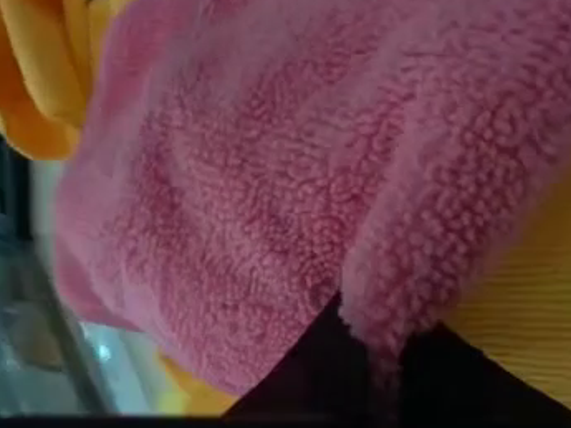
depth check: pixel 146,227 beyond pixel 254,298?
yes
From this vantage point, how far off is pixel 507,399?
6.0 centimetres
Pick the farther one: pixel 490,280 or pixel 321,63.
pixel 321,63
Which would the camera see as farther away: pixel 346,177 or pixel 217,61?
pixel 217,61
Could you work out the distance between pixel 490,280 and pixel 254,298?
5.0 centimetres
